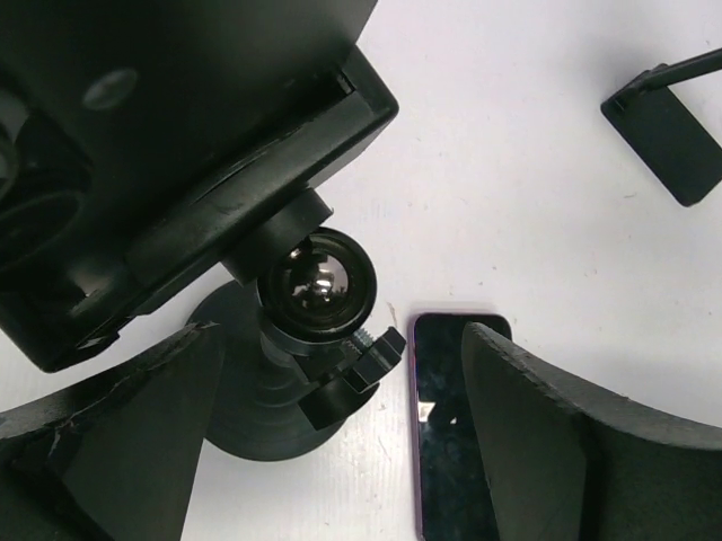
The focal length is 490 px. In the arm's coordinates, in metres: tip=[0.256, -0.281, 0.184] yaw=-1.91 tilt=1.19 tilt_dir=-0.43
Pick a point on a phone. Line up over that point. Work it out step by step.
Phone: at (455, 506)
Spot straight below the gripper: (339, 335)
Gap right in the picture ≈ 0.105 m
Gap up in the picture ≈ -0.072 m
Picture right, in the arm's axes = (cos(yaw), sin(yaw)) = (cos(-1.91), sin(-1.91)) = (-0.333, -0.943)
Picture up, in the arm's axes = (-sin(yaw), cos(yaw)) = (0.943, -0.333)
Move = gap right × picture right + gap up × picture up = 0.105 × (-0.333, -0.943) + (-0.072) × (0.943, -0.333) = (-0.103, -0.075) m
Goal = tip + move = (0.256, -0.281) + (-0.103, -0.075) = (0.153, -0.356) m
Length of the move = √((-0.103)² + (-0.075)²) = 0.127 m
Already lined up (within 0.02 m)? 0.127 ≥ 0.02, so no
